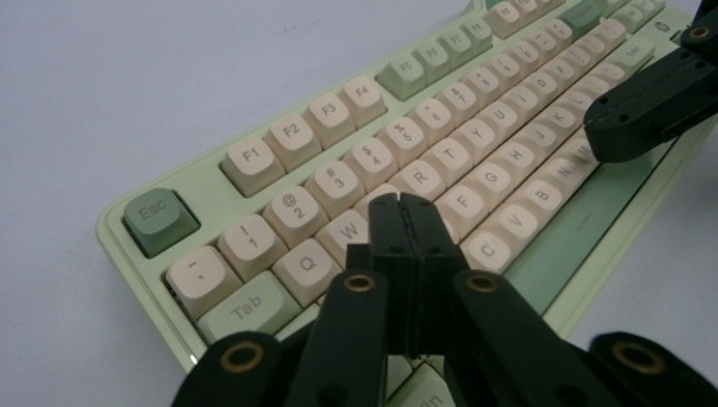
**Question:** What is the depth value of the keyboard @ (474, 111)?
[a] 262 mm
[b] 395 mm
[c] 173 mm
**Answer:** [c] 173 mm

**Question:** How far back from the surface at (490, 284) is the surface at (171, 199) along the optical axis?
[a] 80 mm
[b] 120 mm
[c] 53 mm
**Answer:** [c] 53 mm

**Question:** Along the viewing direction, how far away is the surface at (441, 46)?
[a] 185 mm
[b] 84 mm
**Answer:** [a] 185 mm

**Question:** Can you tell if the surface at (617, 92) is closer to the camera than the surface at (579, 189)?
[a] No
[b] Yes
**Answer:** [b] Yes

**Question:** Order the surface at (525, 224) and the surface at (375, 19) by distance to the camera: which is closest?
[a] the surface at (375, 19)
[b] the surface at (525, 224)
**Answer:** [b] the surface at (525, 224)

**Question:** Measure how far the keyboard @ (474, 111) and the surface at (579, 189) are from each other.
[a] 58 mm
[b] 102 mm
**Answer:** [a] 58 mm

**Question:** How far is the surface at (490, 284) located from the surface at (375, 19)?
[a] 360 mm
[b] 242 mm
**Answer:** [b] 242 mm

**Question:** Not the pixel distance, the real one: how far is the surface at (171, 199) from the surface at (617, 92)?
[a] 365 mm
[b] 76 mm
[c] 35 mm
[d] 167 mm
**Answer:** [d] 167 mm

